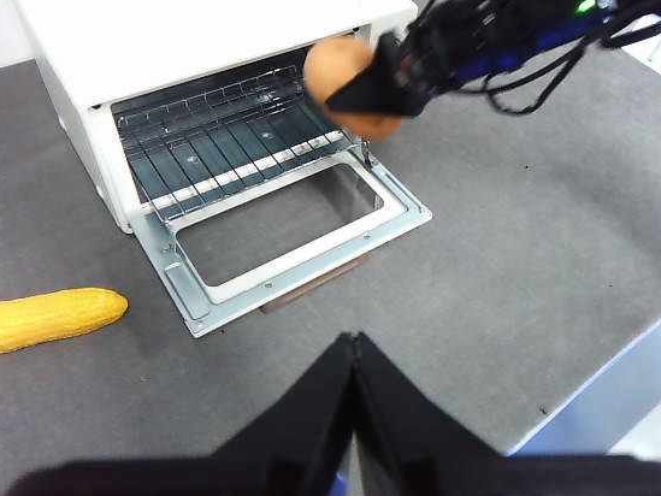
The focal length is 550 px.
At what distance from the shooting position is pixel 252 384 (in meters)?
0.534

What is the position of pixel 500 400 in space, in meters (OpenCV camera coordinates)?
(0.169, 0.152, 0.542)

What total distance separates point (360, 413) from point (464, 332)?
0.500 m

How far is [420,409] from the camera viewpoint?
0.091 meters

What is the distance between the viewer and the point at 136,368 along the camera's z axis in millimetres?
534

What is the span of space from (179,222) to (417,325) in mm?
281

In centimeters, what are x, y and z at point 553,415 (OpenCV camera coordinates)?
(22.0, 16.6, 53.6)

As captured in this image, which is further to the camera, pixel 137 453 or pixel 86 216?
pixel 86 216

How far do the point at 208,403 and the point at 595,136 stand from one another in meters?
0.647

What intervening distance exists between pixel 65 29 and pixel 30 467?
38.2 cm

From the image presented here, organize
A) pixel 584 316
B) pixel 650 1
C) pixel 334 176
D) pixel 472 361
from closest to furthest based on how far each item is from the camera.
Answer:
pixel 650 1 < pixel 472 361 < pixel 584 316 < pixel 334 176

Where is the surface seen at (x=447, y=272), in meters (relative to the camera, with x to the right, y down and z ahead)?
(0.135, 0.029, 0.628)

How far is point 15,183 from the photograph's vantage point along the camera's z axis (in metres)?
0.654

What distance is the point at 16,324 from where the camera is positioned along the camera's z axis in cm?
51.1

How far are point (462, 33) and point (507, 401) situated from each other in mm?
351

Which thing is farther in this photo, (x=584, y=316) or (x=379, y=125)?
(x=584, y=316)

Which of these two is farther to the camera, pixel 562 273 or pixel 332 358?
pixel 562 273

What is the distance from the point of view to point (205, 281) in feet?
1.957

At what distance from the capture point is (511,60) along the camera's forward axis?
0.406 metres

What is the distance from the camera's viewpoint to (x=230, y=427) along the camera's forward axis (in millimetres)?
508

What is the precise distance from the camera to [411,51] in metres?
0.430

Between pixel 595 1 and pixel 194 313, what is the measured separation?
1.346 feet

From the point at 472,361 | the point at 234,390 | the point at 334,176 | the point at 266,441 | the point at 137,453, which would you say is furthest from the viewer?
the point at 334,176
